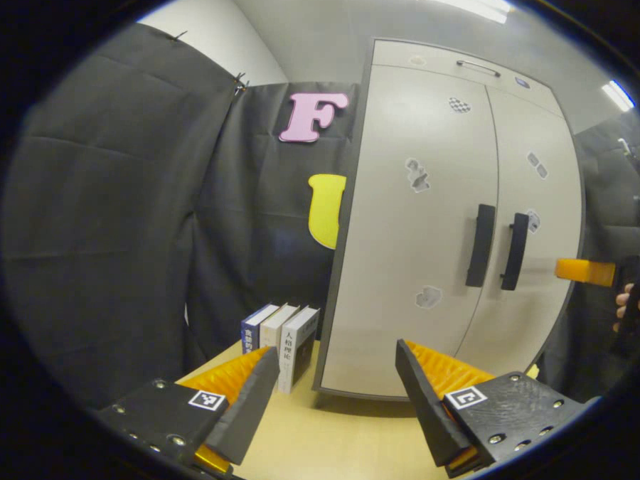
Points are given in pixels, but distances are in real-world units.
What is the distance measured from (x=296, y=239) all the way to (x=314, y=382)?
624 mm

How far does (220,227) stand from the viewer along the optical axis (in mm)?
952

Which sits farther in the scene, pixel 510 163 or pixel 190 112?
pixel 190 112

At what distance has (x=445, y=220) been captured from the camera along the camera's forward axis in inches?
13.58

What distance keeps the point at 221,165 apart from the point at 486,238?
3.472 ft

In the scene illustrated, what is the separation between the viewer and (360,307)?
0.39 meters

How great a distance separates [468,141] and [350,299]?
16.04 inches

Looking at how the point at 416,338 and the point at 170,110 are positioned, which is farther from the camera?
the point at 170,110

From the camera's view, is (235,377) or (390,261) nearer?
(235,377)

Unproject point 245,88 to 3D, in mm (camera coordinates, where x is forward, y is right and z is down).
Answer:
(962, -439, -962)

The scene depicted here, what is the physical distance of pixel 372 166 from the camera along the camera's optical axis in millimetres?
372

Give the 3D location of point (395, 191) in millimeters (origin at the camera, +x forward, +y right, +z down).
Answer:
(364, 128, -94)

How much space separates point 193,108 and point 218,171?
0.41m

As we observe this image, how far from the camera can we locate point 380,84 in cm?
35.7

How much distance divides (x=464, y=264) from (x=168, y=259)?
101.1 centimetres

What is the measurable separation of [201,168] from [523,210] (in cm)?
118.0

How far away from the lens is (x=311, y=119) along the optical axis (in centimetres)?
91.5

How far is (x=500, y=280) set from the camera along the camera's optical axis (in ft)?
1.05

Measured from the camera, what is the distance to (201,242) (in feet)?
3.15

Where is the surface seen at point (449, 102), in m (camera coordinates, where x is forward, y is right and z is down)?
(0.325, 0.256, -0.318)

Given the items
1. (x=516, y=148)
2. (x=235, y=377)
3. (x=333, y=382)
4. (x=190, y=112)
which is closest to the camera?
(x=235, y=377)

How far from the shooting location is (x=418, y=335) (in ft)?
1.20

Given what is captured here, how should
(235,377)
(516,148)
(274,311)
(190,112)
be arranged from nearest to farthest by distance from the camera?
(235,377), (516,148), (274,311), (190,112)
